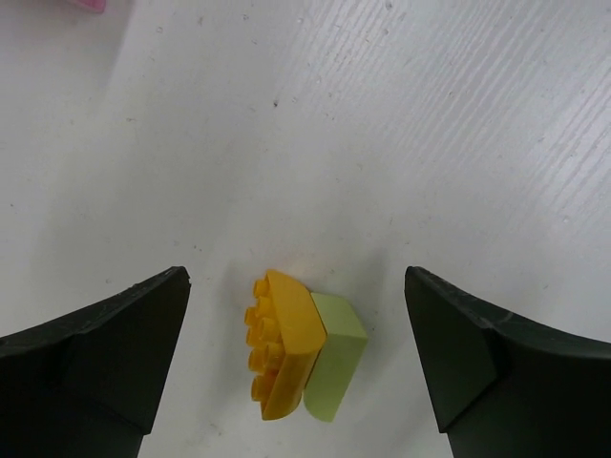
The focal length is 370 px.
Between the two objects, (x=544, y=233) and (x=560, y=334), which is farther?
(x=544, y=233)

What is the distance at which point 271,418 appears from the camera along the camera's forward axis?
0.452 ft

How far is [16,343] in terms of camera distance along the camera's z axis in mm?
77

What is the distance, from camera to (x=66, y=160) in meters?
0.193

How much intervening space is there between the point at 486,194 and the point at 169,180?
146mm

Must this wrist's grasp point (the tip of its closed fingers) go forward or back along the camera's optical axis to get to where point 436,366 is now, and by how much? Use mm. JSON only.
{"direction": "back", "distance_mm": 35}

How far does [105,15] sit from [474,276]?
20.5 cm

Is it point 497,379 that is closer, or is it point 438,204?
point 497,379

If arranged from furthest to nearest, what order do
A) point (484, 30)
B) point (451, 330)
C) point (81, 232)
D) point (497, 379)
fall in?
point (81, 232), point (484, 30), point (451, 330), point (497, 379)

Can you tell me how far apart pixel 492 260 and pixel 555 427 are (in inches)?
4.27

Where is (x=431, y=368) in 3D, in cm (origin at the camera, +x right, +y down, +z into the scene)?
(4.0, 4.3, 12.0)

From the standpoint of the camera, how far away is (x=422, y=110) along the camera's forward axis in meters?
0.153

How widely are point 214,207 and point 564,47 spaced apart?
159 millimetres

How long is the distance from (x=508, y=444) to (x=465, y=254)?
0.097 m

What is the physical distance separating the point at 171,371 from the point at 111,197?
103mm

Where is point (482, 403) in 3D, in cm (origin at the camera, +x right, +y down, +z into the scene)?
(4.0, 3.9, 8.5)

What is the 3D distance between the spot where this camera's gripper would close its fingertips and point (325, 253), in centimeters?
3.2

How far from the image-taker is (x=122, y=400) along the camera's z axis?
101mm

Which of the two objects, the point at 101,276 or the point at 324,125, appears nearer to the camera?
the point at 324,125

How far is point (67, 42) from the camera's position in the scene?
0.177 m

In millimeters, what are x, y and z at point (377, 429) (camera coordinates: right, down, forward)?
(37, 103, 196)

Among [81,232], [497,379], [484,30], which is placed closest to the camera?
[497,379]

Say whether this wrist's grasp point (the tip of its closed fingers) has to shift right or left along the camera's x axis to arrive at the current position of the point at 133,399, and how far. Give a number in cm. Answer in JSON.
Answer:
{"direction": "left", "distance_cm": 4.4}

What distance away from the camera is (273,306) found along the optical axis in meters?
0.155

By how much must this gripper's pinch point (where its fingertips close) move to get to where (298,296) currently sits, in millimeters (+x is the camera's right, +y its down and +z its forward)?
(1, 11, 16)

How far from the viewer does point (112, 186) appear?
19.1 centimetres

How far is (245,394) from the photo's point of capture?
0.207 metres
